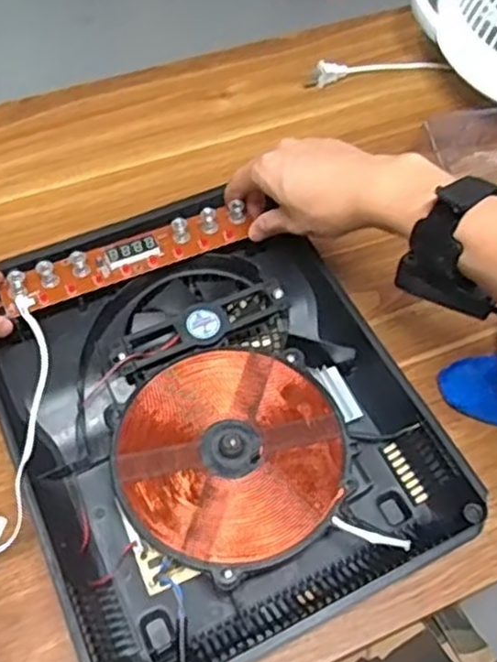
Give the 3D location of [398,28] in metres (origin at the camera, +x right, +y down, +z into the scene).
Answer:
(0.176, -0.356, 0.837)

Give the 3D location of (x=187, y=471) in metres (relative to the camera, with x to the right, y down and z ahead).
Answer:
(-0.040, 0.093, 0.479)

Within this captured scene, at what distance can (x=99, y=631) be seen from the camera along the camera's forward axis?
0.457 meters

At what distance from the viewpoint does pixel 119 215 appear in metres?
0.664

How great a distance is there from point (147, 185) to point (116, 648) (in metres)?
0.409

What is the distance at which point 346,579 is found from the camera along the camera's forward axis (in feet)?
1.579

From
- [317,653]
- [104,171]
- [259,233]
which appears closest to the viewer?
[317,653]

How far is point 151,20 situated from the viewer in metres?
2.424

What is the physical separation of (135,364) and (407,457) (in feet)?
0.703

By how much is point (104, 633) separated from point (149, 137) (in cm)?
46.3

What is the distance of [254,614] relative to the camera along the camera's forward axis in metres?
0.472

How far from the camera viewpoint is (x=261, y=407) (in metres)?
0.505

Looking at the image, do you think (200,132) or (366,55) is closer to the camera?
(200,132)

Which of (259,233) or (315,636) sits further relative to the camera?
(259,233)

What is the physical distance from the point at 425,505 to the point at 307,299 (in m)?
0.184

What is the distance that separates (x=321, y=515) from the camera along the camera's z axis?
0.467 metres

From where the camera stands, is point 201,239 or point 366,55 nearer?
point 201,239

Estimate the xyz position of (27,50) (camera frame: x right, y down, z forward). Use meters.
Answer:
(-0.757, -0.960, 2.442)

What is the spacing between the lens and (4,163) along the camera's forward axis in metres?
0.687

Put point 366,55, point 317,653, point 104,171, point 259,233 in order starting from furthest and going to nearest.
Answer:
1. point 366,55
2. point 104,171
3. point 259,233
4. point 317,653

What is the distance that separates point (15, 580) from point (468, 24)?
0.666 meters

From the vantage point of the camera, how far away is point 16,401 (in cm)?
52.4

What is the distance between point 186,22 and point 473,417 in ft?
7.168
